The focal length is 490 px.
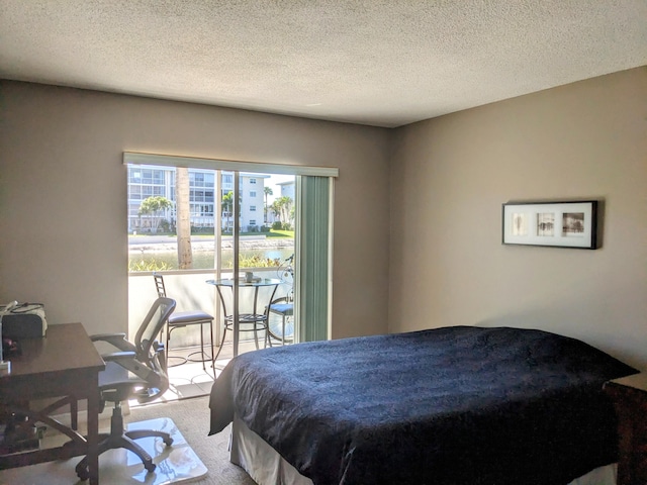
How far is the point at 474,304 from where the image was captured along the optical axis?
13.5 feet

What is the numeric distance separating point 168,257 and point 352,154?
2.14 metres

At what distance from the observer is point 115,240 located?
3.82 m

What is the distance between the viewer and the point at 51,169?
361cm

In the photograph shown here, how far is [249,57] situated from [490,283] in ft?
8.28

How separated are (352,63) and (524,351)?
2119 mm

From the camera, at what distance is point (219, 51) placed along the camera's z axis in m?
2.81

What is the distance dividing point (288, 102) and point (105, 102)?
1.41 metres

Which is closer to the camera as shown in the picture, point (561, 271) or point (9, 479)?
point (9, 479)

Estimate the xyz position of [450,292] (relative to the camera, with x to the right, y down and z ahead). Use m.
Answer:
(1.13, 0.44, 4.38)

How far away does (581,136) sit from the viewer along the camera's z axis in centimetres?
332

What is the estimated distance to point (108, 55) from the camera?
291 cm

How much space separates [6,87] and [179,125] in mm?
1200

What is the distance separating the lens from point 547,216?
3.51m

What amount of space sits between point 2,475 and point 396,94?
3578mm

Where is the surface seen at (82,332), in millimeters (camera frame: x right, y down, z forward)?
(-1566, 588, 3207)

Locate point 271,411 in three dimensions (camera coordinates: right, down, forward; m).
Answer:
(-0.27, 0.87, 2.53)

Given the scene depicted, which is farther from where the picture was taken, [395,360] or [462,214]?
[462,214]

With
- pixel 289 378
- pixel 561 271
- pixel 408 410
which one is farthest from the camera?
pixel 561 271

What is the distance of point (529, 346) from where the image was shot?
10.5ft

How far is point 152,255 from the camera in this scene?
4.86 m

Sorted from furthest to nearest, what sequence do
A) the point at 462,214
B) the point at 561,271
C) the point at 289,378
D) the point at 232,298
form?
the point at 232,298 → the point at 462,214 → the point at 561,271 → the point at 289,378

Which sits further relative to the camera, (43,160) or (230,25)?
(43,160)
